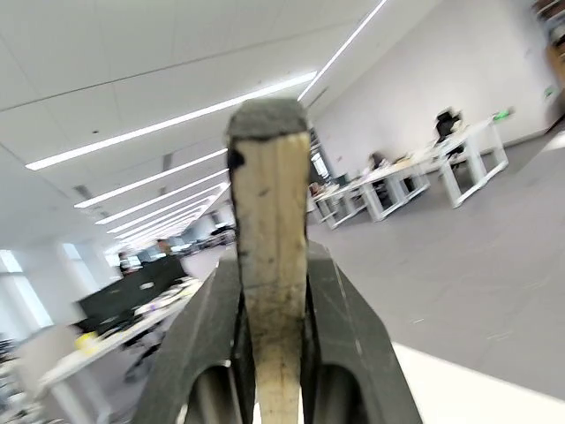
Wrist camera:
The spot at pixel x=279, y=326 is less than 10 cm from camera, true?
Yes.
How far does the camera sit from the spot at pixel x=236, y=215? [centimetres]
6.1 cm.
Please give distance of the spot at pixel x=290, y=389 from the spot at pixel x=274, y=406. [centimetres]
1.1 cm.
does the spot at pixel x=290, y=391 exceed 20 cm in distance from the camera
No.
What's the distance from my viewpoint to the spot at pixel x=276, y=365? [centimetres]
7.2 cm.
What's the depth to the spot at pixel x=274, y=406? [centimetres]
8.4 cm.
